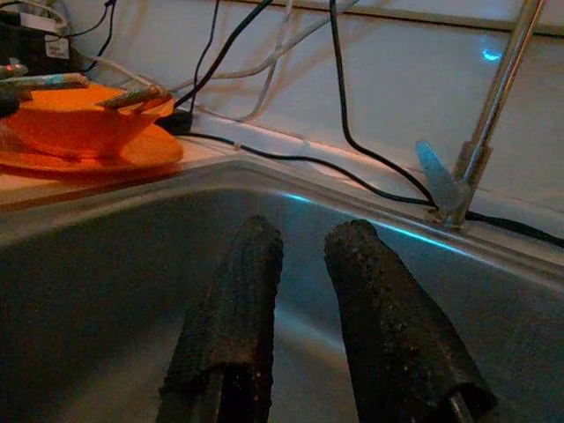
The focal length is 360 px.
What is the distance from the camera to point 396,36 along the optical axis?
1.279 ft

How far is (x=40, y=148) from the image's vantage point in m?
0.33

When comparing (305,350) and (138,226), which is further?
(305,350)

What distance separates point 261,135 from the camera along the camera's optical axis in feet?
1.66

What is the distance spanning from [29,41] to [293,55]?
0.45 metres

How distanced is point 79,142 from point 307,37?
0.938ft

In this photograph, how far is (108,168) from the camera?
1.039ft

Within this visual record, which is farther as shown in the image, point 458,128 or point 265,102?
point 265,102

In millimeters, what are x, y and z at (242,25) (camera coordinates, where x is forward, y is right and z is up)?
(399, -42, 205)

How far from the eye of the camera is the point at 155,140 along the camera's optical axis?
0.41m

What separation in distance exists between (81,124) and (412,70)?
343mm

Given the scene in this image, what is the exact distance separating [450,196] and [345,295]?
285mm

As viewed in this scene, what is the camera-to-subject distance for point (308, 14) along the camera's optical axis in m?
0.42

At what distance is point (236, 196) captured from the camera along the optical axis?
0.39m

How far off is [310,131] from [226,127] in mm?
135

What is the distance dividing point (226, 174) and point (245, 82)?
16.5 cm

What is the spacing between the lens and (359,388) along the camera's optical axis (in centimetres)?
7.1

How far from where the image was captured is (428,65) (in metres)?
0.38

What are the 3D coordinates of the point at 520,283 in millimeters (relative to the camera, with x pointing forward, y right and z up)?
(308, 214, -70)

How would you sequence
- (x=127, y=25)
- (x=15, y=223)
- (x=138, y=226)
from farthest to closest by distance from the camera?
(x=127, y=25)
(x=138, y=226)
(x=15, y=223)

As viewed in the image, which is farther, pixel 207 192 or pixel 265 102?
pixel 265 102

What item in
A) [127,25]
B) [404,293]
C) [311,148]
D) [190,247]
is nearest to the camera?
[404,293]

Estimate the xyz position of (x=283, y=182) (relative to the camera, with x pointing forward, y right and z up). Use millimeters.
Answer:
(414, 4, 26)
